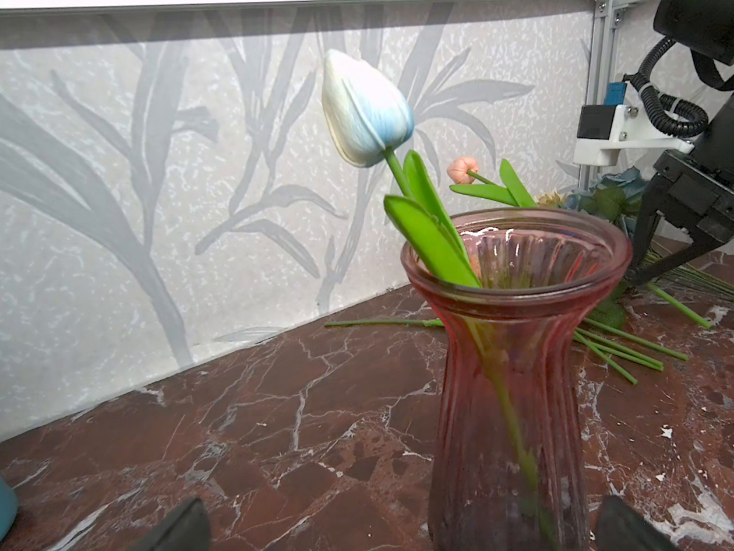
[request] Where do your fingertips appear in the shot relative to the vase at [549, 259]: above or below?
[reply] below
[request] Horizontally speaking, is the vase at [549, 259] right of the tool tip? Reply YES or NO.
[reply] YES
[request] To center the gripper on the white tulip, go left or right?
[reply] left
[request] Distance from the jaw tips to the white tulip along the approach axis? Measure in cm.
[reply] 10.7
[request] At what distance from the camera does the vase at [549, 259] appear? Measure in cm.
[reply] 20.9
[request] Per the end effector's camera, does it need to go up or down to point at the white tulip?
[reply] up
